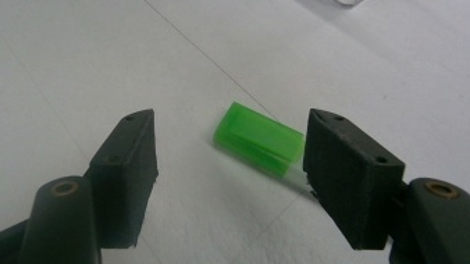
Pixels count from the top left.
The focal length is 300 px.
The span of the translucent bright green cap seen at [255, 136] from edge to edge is 2.4 cm.
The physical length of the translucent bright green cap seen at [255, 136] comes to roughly 4.0 cm.
